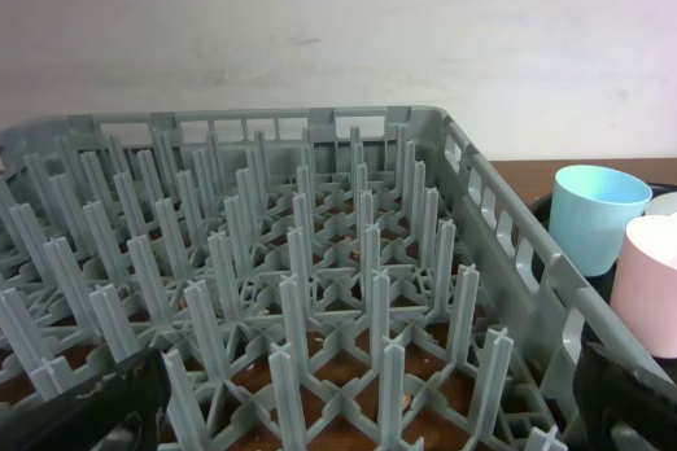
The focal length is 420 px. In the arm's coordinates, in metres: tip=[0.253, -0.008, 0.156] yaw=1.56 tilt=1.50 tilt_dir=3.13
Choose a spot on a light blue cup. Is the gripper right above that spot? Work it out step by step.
Light blue cup: pixel (582, 208)
Spot straight below the gripper: below the image
Error right in the image ≈ 0.174 m
Error up in the image ≈ 0.243 m
Image right, in the arm's axes = (cos(yaw), sin(yaw)) = (cos(1.56), sin(1.56)) = (0.011, 1.000)
Image up, in the arm's axes = (-sin(yaw), cos(yaw)) = (-1.000, 0.011)
Move = error right * image right + error up * image up = 0.174 * (0.011, 1.000) + 0.243 * (-1.000, 0.011) = (-0.241, 0.177) m
New position = tip + move = (0.253, -0.008) + (-0.241, 0.177) = (0.012, 0.169) m
Length of the move = sqrt((-0.241)^2 + 0.177^2) = 0.299 m
Lined up (within 0.02 m)? 0.299 >= 0.02, so no
